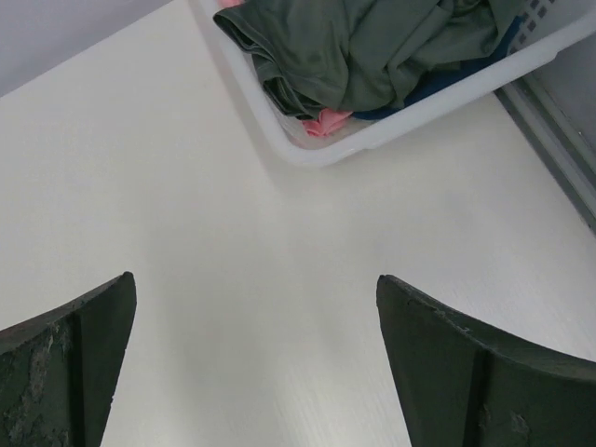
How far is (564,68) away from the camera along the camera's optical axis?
0.378 meters

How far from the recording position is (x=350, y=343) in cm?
36.2

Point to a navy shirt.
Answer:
[439,84]

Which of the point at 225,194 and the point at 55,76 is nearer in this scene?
the point at 225,194

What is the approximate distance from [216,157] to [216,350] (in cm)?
20.2

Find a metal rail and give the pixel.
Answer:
(588, 186)

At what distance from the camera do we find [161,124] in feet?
1.518

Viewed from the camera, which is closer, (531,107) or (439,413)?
(439,413)

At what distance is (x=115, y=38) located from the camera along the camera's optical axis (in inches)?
20.23

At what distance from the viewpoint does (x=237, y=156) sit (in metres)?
0.432

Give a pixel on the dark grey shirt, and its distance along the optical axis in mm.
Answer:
[373, 46], 341 mm

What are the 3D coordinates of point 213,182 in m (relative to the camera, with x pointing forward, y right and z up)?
(0.429, -0.092, 0.045)

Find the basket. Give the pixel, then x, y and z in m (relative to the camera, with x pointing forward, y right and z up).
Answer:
(429,116), at (0.300, 0.095, 0.077)

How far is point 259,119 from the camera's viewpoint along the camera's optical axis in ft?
1.056

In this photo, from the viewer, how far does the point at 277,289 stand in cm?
38.7

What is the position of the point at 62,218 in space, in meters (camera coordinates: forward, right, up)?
(0.454, -0.279, 0.006)

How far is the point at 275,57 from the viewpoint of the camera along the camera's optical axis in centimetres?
34.7

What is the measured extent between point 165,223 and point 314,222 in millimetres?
162

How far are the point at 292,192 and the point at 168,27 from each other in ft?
0.939

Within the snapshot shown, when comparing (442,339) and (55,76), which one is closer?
(442,339)

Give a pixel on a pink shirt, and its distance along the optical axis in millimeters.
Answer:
(325, 123), 377 millimeters

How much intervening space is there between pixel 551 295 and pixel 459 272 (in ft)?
0.235
